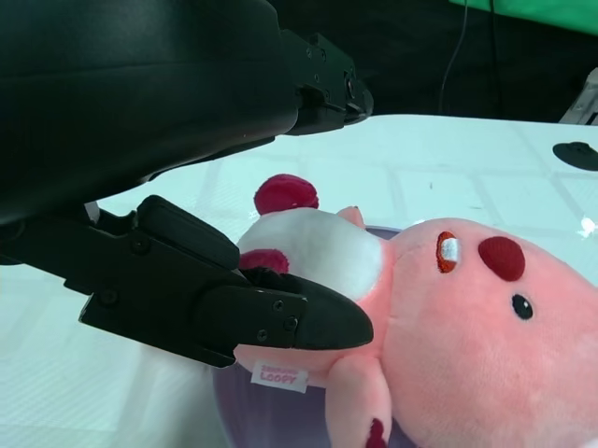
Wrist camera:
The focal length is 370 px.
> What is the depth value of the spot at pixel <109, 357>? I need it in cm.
23 cm or so.
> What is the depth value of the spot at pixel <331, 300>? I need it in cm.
11 cm or so.
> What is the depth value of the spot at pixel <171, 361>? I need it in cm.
23 cm or so.
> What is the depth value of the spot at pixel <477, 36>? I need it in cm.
65 cm or so.
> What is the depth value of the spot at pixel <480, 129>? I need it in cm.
46 cm or so.
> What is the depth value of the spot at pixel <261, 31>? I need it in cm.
8 cm or so.
